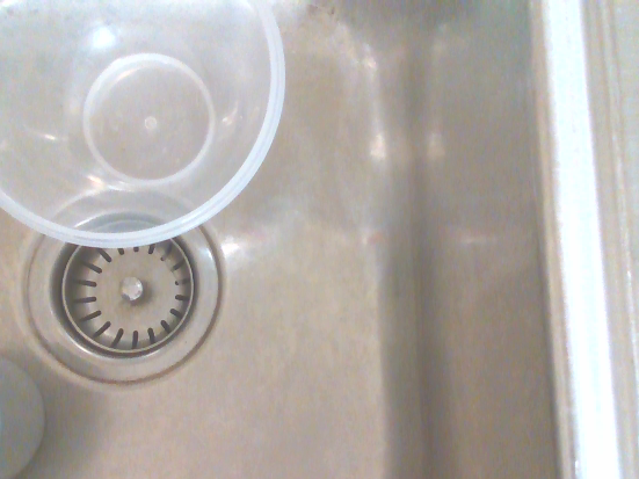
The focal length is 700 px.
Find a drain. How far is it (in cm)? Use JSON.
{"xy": [126, 296], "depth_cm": 40.7}
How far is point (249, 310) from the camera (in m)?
0.398
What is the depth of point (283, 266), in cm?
40.1
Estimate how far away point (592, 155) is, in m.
0.214
